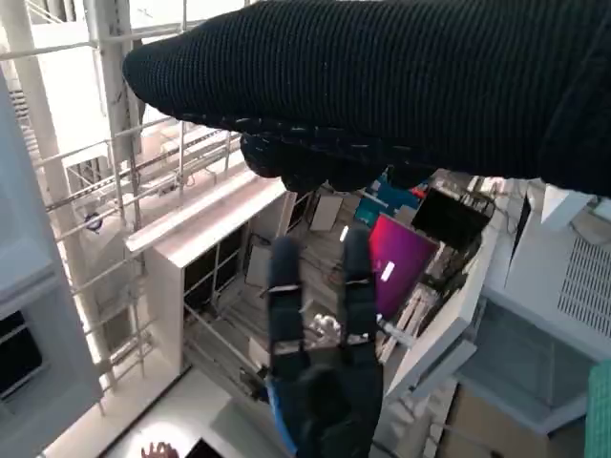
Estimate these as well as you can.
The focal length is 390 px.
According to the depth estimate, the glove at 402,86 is 6 cm from the camera.
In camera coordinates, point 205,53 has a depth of 7 cm.
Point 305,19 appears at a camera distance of 6 cm.
